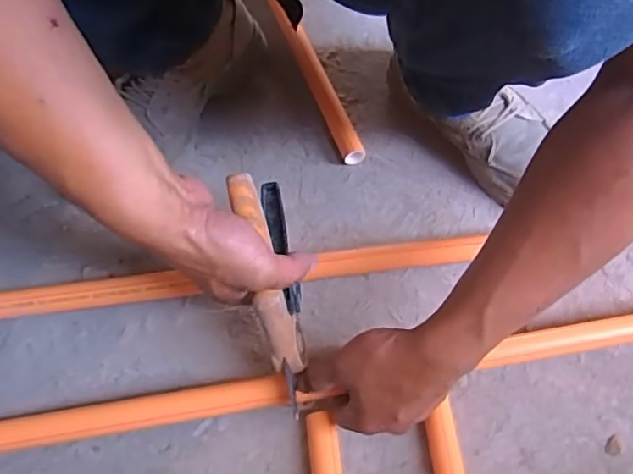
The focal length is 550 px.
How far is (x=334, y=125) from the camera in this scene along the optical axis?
63.7 cm

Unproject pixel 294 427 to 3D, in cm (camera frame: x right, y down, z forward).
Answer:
(-1.6, 17.1, 50.8)

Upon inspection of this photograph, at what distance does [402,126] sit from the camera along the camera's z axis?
25.82 inches

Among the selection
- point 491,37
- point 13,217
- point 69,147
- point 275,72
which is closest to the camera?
point 491,37

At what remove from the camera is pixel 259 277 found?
390 mm

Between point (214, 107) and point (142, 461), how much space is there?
0.388 m

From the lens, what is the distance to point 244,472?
50.1 centimetres

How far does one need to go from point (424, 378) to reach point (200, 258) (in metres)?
0.173

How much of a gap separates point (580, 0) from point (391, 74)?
490mm

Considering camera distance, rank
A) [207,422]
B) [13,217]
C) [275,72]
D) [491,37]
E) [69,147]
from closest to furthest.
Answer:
[491,37] < [69,147] < [207,422] < [13,217] < [275,72]

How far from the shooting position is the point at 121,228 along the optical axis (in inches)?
14.35

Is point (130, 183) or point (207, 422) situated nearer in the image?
point (130, 183)

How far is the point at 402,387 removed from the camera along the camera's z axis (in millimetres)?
392

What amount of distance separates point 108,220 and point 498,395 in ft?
1.194

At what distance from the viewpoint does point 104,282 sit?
0.551m

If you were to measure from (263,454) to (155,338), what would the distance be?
152mm

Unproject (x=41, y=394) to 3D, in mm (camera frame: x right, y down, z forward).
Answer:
(-239, 140, 547)

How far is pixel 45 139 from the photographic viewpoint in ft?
1.082

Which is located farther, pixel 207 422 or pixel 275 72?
pixel 275 72

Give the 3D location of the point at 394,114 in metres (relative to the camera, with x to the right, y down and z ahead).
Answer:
(0.098, -0.151, 0.664)

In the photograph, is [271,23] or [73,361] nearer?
[73,361]

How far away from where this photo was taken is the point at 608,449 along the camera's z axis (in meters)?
0.468

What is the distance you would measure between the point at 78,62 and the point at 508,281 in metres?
0.286
